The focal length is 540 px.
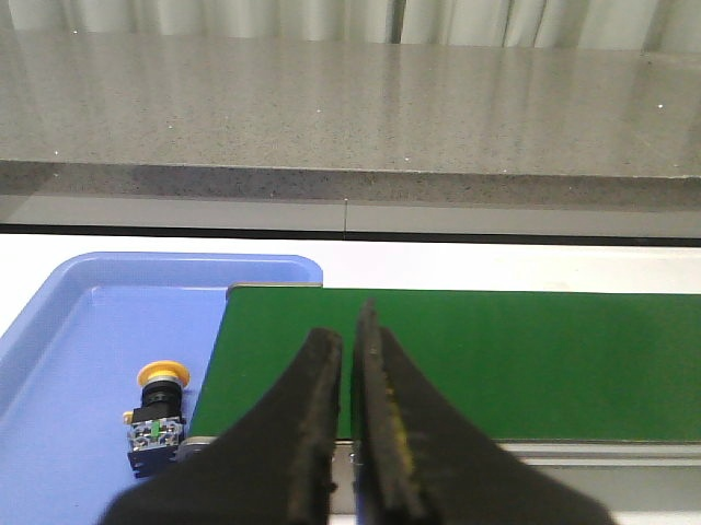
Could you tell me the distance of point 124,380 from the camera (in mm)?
454

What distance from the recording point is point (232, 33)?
1.13 m

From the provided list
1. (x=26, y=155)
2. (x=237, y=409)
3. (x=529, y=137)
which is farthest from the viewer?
(x=529, y=137)

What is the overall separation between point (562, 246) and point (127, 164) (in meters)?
0.51

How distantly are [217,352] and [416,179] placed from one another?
309mm

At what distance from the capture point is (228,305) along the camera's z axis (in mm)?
435

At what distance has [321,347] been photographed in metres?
0.11

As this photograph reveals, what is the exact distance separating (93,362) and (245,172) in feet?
0.80

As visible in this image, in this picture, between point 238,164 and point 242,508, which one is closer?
point 242,508

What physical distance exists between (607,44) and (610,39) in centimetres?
1.0

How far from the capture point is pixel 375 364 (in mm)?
96

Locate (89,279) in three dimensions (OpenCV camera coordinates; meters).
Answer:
(-0.264, 0.042, 0.544)

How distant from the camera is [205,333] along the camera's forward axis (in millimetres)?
502

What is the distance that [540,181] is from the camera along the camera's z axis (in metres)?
0.60

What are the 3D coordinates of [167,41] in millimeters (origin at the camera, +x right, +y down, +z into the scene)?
(-366, -392, 1073)

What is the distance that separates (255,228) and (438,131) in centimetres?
26.9

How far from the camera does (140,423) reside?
0.38 metres

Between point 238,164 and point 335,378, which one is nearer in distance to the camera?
point 335,378

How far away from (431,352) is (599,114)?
0.55 meters

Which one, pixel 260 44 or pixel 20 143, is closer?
pixel 20 143

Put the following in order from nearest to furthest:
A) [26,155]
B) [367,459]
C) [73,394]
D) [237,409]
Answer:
[367,459] → [237,409] → [73,394] → [26,155]

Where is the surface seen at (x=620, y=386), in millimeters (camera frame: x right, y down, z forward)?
(185, 102, 372)

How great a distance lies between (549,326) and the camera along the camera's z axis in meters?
0.42
